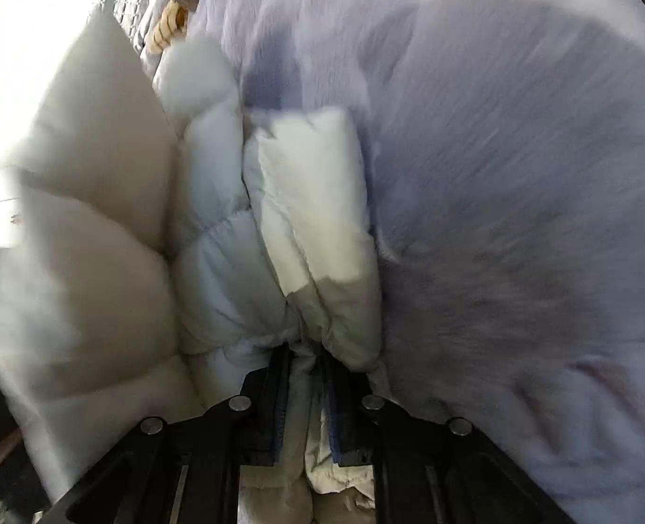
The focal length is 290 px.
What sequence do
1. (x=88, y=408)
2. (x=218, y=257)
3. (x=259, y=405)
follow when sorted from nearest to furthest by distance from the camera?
(x=88, y=408) → (x=259, y=405) → (x=218, y=257)

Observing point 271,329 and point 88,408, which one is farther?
point 271,329

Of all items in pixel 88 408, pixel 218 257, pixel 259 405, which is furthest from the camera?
pixel 218 257

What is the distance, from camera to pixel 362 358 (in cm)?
9.4

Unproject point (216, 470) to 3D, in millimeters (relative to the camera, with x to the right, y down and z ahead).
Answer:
(-24, 49, 52)

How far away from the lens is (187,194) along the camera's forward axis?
0.337 ft

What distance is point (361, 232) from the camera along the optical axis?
0.089 metres

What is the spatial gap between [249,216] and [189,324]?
4.7 cm

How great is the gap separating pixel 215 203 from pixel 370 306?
2.63 inches

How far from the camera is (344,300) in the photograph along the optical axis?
9.2cm

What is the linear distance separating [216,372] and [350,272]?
0.066 m

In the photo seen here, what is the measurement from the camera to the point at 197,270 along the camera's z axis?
0.100m

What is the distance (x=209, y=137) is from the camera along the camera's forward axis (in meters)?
0.102

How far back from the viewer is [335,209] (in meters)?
0.088

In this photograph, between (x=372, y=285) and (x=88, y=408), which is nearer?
(x=88, y=408)

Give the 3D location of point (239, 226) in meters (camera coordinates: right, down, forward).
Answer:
(-0.030, -0.013, 0.100)

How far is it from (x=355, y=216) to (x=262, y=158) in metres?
0.039

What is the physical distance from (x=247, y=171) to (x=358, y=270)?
53 millimetres

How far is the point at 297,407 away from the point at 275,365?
0.020 m

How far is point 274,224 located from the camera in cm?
9.6

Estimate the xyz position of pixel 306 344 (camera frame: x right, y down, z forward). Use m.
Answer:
(-0.006, 0.031, 0.104)

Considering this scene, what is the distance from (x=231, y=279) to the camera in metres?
0.099
